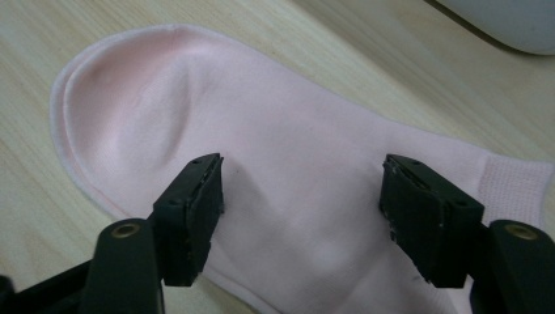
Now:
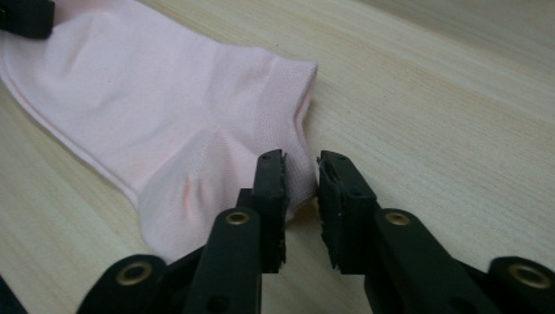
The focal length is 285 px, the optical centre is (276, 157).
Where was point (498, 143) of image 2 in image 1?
hidden
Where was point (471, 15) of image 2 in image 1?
[446, 69]
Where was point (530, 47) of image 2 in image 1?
[497, 124]
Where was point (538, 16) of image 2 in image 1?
[515, 86]
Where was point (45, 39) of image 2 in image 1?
moved
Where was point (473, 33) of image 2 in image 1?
[442, 93]
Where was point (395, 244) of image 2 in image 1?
on the gripper
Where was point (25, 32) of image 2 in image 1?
moved
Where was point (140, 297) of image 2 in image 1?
on the gripper
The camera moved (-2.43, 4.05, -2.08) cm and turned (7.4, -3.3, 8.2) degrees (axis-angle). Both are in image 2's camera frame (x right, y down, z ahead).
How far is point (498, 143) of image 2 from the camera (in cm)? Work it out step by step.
Match in image 1: hidden, so can't triangulate
Depth by eye: about 12.2 cm
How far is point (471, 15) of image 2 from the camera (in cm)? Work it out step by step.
Match in image 1: (446, 69)
Lens distortion: small
Corrected for the turn = (446, 69) rotated by (-7.4, 3.3, -8.2) degrees = (450, 81)
Shift in y = 81 - 15 = 66 px
Pixels from centre = 81 - 157 = -76 px
Depth = (focal length * move down - pixels from centre * move ahead) / shift = (285 * 4.05 - (-76) * (-2.08)) / 66 = (1154.25 - 158.08) / 66 = 996.17 / 66 = 15.1 cm
